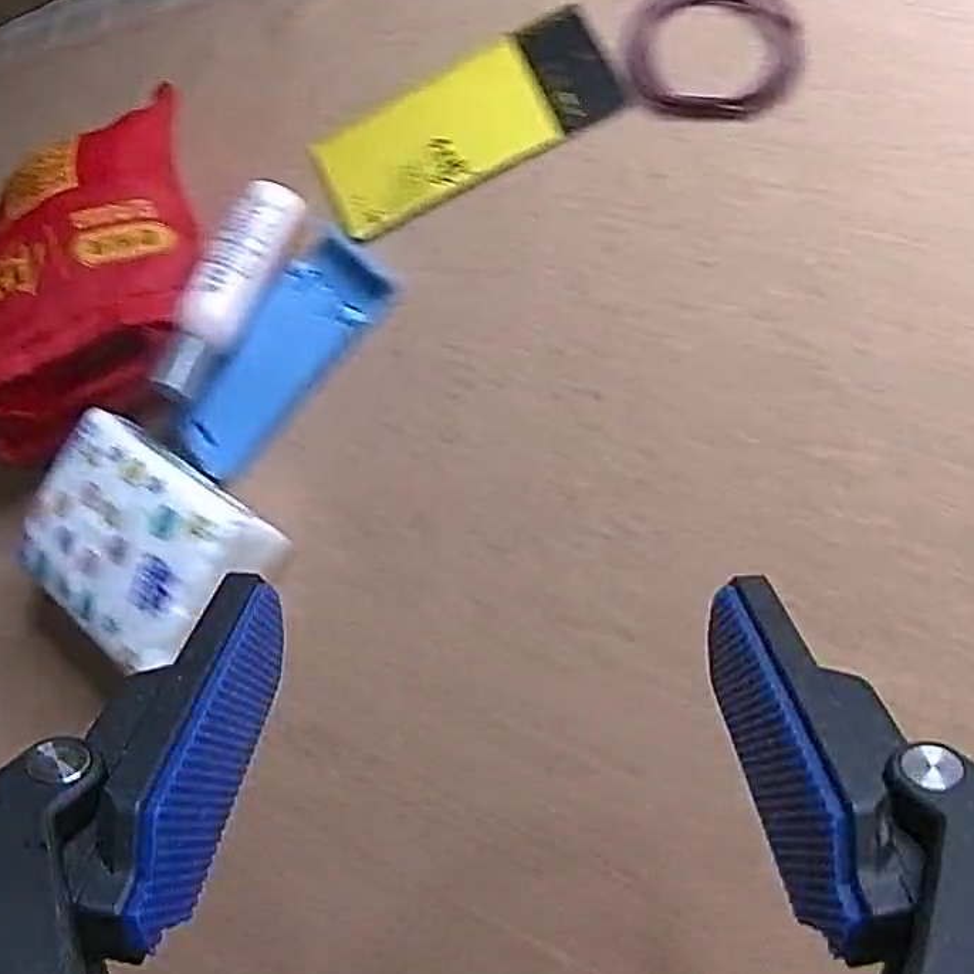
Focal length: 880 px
> If the yellow packet at 443,142 were moved slightly leftward in the frame, would it get farther from the white tube in the image?
no
> Is the pixel column number of the patterned tissue pack lower than that of the image's centre column?
yes
> Which way, left or right, would the yellow packet at 443,142 travel in the picture if someone kicked it straight at the white tube?
left
> Should a rope on the patterned tissue pack be pulled leftwards to centre it in the frame?
no
> Reading the image line by line, starting at the top like a page of text, which of the patterned tissue pack or the yellow packet at 443,142 comes later?
the patterned tissue pack
